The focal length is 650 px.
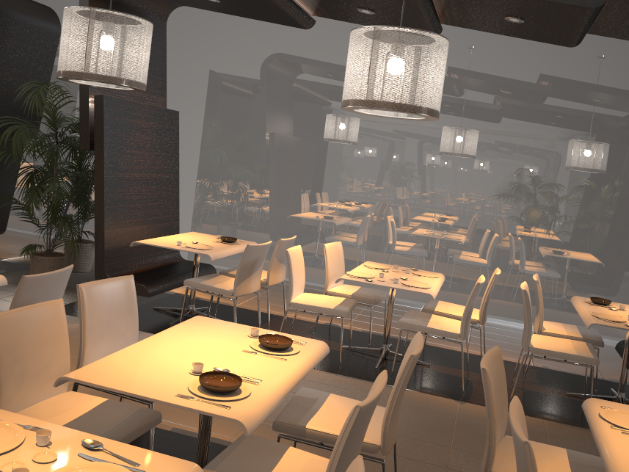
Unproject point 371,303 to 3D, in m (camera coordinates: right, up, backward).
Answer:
(0.51, -0.60, -5.87)

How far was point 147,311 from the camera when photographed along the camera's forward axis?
6255 millimetres

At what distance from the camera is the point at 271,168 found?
833cm

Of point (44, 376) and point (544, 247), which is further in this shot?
point (544, 247)

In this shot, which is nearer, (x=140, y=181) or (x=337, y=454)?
(x=337, y=454)

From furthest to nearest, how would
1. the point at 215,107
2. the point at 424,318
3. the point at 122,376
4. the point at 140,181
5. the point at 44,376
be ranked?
the point at 215,107 > the point at 140,181 > the point at 424,318 > the point at 44,376 > the point at 122,376

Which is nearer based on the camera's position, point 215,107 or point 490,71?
point 490,71

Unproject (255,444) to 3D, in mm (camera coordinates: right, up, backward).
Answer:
(-241, -840, -2700)

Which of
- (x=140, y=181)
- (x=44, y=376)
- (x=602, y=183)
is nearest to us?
(x=44, y=376)

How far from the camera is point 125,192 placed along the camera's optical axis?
19.5ft

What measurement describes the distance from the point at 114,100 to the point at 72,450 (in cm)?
434

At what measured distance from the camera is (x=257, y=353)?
3.04 m

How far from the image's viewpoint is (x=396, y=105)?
3798mm

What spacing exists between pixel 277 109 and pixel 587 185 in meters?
3.81

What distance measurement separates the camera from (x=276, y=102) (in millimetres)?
8238

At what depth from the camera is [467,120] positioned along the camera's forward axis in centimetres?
762

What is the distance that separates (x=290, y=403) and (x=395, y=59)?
2021 mm

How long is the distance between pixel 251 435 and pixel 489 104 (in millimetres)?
5803

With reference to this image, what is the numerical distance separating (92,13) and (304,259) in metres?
4.61

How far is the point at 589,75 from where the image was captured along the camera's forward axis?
23.7ft

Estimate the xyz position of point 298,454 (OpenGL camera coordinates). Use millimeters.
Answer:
(-65, -870, -2670)

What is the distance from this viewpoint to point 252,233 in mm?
8470

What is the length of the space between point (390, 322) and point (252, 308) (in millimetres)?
1758
